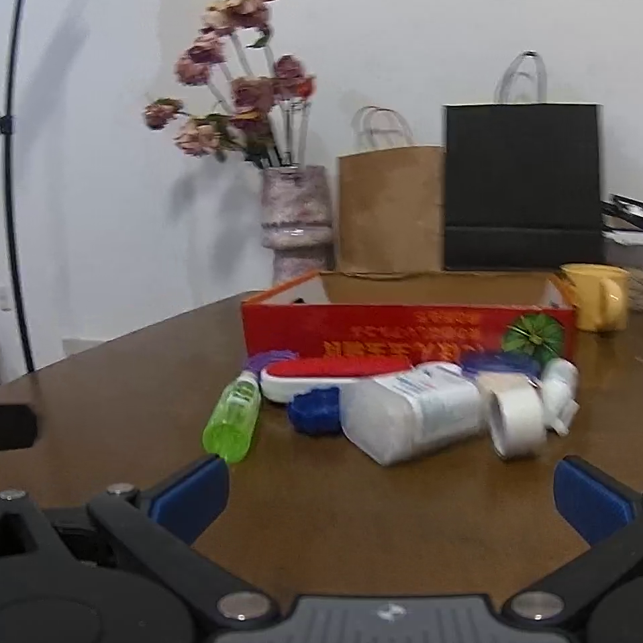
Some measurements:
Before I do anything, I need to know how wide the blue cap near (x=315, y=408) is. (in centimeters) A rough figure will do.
4 cm
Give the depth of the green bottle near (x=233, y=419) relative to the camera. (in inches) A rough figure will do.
13 in
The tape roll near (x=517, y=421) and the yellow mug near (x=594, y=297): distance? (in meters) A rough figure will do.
0.37 m
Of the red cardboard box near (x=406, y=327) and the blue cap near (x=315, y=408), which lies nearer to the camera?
the blue cap
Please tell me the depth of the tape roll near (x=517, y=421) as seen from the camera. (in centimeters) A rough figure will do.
30 cm
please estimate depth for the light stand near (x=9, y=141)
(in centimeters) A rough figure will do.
76 cm
